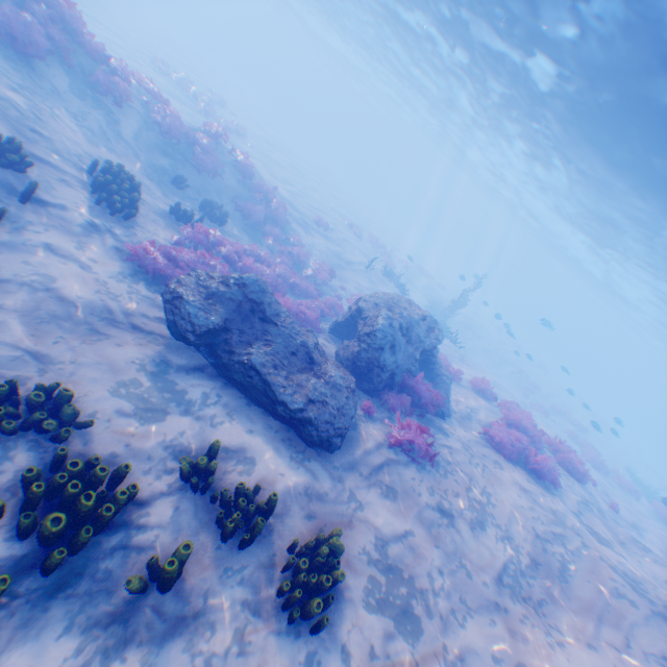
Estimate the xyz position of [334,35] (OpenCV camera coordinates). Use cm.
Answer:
(7, -3714, 4162)

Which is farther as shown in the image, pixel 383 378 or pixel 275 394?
pixel 383 378

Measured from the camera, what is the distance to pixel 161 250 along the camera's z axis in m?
9.30

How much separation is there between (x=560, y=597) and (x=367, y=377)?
618cm

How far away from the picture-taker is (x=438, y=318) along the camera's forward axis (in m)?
32.0

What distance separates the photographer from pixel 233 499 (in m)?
5.28

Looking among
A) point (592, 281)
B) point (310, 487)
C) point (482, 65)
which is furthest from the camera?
point (592, 281)

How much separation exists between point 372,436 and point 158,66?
3030 cm

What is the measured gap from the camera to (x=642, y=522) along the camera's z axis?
46.9 feet

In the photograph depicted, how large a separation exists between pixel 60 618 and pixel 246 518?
2214 mm

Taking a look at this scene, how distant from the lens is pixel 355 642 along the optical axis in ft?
15.0

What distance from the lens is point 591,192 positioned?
22578 mm

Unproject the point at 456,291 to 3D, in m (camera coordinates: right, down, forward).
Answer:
(17.25, -5.90, 46.59)

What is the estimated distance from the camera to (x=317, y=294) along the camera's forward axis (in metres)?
15.5

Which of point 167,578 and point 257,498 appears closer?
point 167,578

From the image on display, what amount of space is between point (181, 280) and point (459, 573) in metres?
8.04

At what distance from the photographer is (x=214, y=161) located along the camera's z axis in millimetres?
15320

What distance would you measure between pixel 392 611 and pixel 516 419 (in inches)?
390

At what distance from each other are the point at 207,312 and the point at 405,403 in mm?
5968

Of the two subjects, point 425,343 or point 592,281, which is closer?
point 425,343

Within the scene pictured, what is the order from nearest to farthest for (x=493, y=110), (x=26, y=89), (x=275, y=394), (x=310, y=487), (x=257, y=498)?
(x=257, y=498) → (x=310, y=487) → (x=275, y=394) → (x=26, y=89) → (x=493, y=110)

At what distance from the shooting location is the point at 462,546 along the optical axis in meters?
6.82

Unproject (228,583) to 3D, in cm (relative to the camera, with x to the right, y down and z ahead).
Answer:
(-141, 337, 450)
